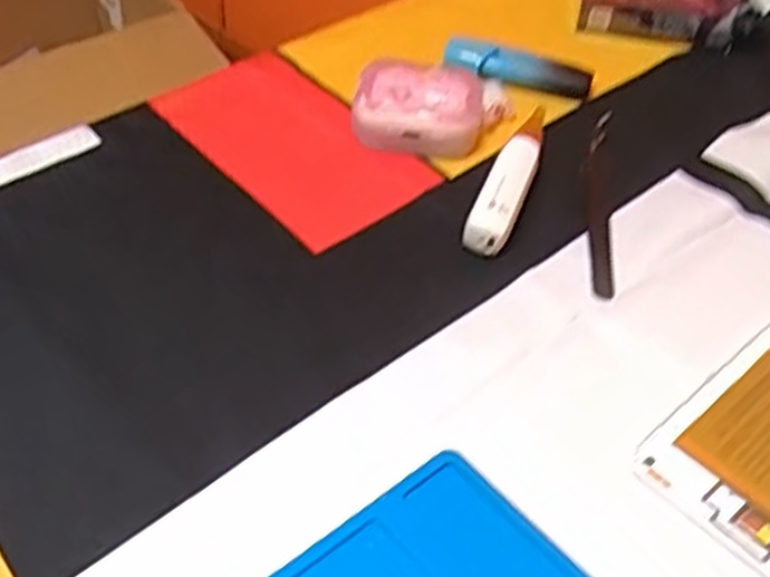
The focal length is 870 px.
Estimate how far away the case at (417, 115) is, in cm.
45.8
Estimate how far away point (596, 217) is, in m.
0.411
